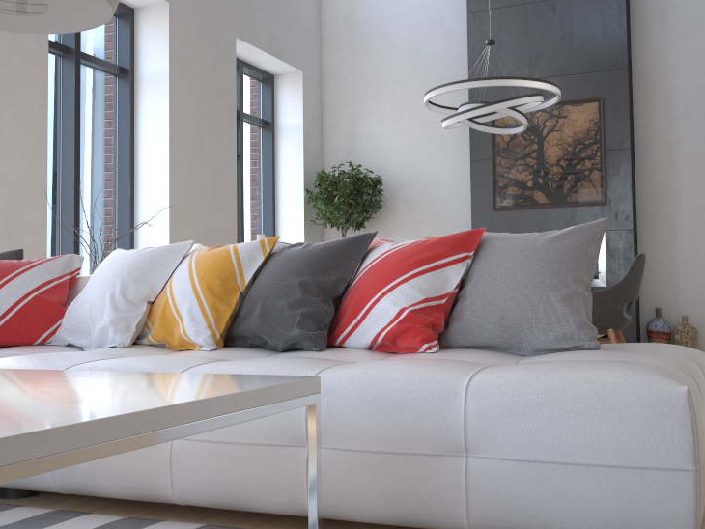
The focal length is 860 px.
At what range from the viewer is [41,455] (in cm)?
104

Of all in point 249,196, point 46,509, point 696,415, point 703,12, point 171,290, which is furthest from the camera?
point 249,196

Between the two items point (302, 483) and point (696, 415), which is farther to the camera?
point (302, 483)

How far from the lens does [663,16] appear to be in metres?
7.89

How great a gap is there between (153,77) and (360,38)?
3.00 meters

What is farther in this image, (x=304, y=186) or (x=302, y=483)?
(x=304, y=186)

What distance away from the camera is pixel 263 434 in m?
2.20

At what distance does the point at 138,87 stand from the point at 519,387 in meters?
5.67

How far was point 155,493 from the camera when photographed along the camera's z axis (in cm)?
235

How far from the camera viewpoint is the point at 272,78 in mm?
9039

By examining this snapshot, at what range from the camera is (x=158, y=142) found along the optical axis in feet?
22.4

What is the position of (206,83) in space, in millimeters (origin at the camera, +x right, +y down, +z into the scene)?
(-1245, -1542, 7286)

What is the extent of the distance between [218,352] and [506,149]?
5.78 m

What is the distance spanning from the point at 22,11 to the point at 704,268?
6.55 m

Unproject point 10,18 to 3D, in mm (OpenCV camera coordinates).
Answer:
(-1035, -744, 2595)

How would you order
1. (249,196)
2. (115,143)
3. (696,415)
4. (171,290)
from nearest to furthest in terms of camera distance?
1. (696,415)
2. (171,290)
3. (115,143)
4. (249,196)

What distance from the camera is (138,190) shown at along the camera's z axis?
6.89 m

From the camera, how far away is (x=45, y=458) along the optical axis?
105 cm

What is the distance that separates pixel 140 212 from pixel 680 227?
4781mm

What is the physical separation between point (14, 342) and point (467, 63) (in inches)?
248

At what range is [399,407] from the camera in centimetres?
205

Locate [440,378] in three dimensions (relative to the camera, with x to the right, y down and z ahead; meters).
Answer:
(0.21, 0.27, 2.06)
